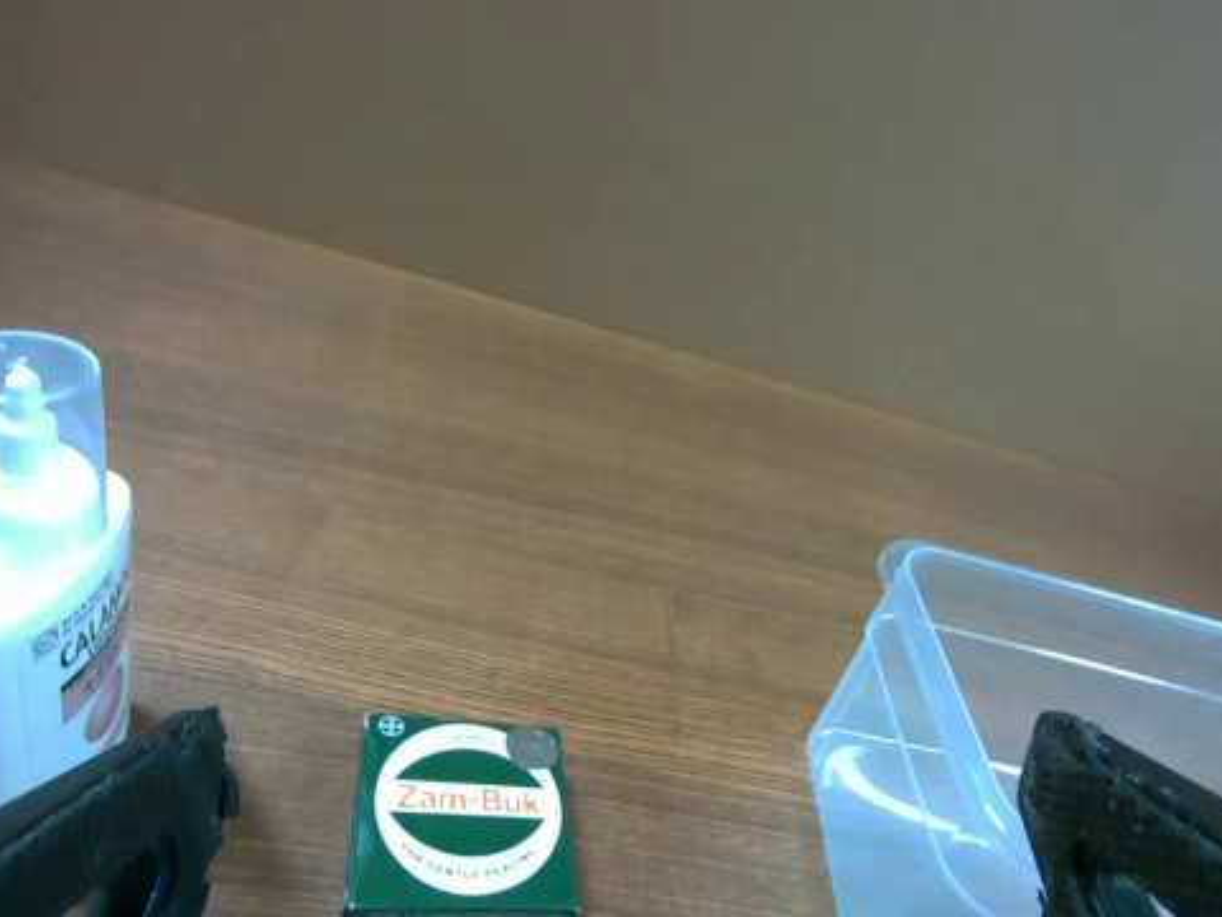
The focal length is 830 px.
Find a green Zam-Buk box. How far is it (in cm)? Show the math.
Position in the image: (462, 818)
Edges: (355, 815), (568, 815)
Apparent span = 568 - 355 = 213 px
Real span ≈ 6.2 cm
Distance from the camera = focal length · real span / apparent span = 830 · 6.2 / 213 = 24.2 cm
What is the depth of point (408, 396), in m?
0.462
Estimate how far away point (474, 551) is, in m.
0.375
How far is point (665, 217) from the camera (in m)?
0.573
